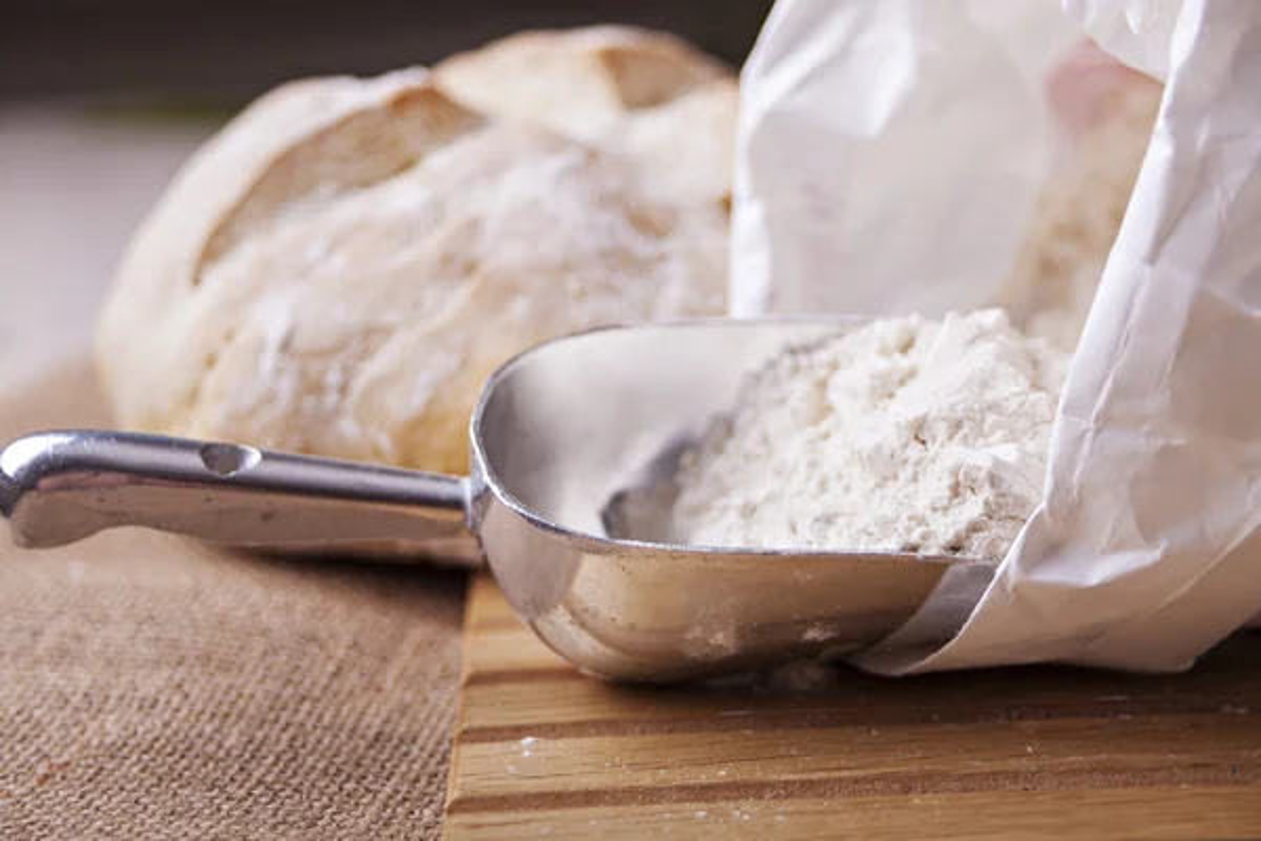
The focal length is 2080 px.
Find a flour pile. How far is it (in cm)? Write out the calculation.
Position in the image: (883, 444)
Endpoints: (677, 499), (1056, 398)
Apparent size = sqrt((1056 - 677)**2 + (499 - 398)**2) = 392 px
Actual size ~ 8.8 cm
Distance = focal length * actual size / apparent size = 2080 * 8.8 / 392 = 46.7 cm
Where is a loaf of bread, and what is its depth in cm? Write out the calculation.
Position in the image: (419, 242)
Endpoints: (104, 368), (734, 110)
Apparent size = sqrt((734 - 104)**2 + (368 - 110)**2) = 681 px
Actual size ~ 19.6 cm
Distance = focal length * actual size / apparent size = 2080 * 19.6 / 681 = 59.9 cm
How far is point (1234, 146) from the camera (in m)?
0.429
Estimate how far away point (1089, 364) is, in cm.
43.5
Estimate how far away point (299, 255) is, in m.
0.596
